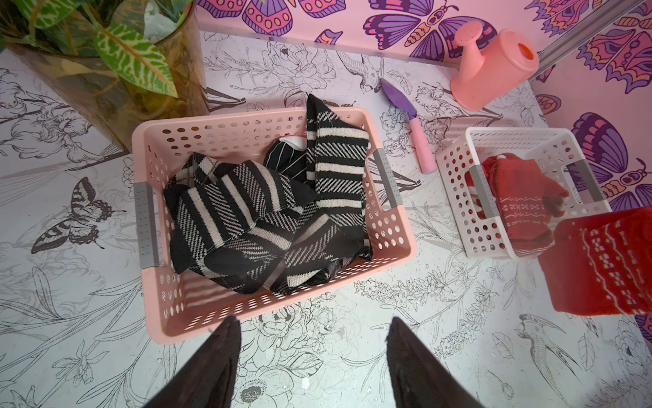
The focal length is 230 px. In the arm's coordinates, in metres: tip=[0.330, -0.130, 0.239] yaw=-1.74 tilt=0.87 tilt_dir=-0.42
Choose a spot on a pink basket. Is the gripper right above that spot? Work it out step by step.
Pink basket: at (156, 282)
Where the gripper would land: (274, 308)
Offset right in the picture ~ -0.107 m
Offset up in the picture ~ 0.021 m
Picture right, in the arm's axes = (cos(yaw), sin(yaw)) = (cos(-1.74), sin(-1.74)) = (-0.168, -0.986)
Picture up, in the arm's axes = (-sin(yaw), cos(yaw)) = (0.986, -0.168)
Move = offset right * picture right + offset up * picture up = -0.107 * (-0.168, -0.986) + 0.021 * (0.986, -0.168) = (0.039, 0.102) m
Goal = tip + move = (0.330, -0.130) + (0.039, 0.102) = (0.369, -0.028) m
Length of the move = sqrt(0.039**2 + 0.102**2) = 0.109 m
Lined up (within 0.02 m)? 0.109 >= 0.02, so no
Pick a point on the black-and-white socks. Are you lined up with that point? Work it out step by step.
Black-and-white socks: at (253, 220)
Where the gripper would land: (274, 308)
Offset right in the picture ~ -0.027 m
Offset up in the picture ~ 0.087 m
Picture right, in the arm's axes = (cos(yaw), sin(yaw)) = (cos(-1.74), sin(-1.74)) = (-0.168, -0.986)
Picture up, in the arm's axes = (-sin(yaw), cos(yaw)) = (0.986, -0.168)
Move = offset right * picture right + offset up * picture up = -0.027 * (-0.168, -0.986) + 0.087 * (0.986, -0.168) = (0.090, 0.012) m
Goal = tip + move = (0.330, -0.130) + (0.090, 0.012) = (0.420, -0.118) m
Length of the move = sqrt(0.090**2 + 0.012**2) = 0.091 m
Lined up (within 0.02 m)? 0.091 >= 0.02, so no
